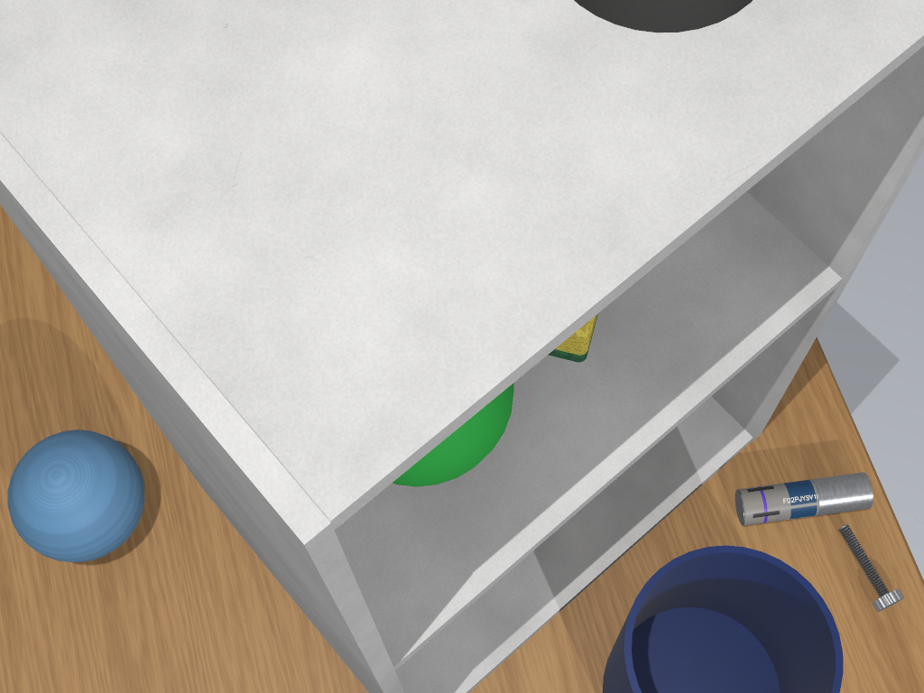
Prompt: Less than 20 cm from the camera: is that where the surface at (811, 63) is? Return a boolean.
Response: false

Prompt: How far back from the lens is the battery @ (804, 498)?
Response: about 63.9 cm

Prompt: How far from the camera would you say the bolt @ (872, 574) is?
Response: about 63.3 cm

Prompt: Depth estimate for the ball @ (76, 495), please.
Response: about 60.3 cm

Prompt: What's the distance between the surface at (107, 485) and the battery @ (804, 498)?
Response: about 33.8 cm

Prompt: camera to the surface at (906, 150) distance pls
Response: about 41.2 cm

